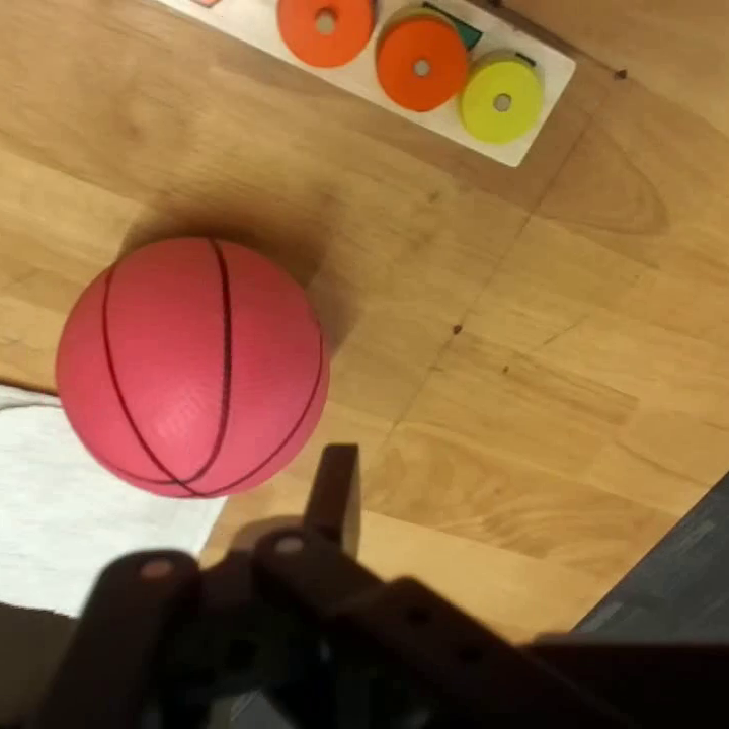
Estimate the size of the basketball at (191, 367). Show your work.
Real size ≈ 11.4 cm
Edges: (56, 367), (328, 367)
Apparent size = 328 - 56 = 272 px
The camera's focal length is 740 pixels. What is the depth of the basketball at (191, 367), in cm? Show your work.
Distance = focal length * real size / apparent size = 740 * 11.4 / 272 = 31.0 cm
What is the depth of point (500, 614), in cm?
59.0
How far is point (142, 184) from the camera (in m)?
0.352
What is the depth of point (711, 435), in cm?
48.8
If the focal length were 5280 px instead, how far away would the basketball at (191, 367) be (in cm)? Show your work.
Distance = focal length * real size / apparent size = 5280 * 11.4 / 272 = 221.3 cm
